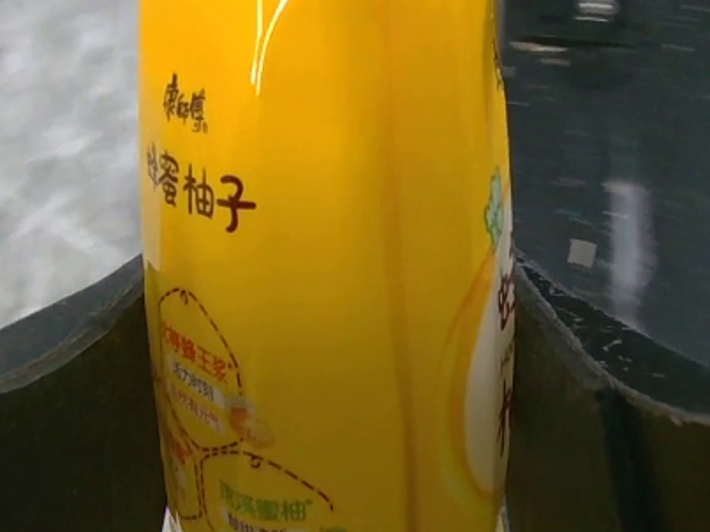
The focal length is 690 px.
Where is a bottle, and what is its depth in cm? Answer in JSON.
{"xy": [323, 184], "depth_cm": 7.6}
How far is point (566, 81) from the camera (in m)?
0.346
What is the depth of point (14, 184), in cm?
33.9
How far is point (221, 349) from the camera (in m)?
0.084
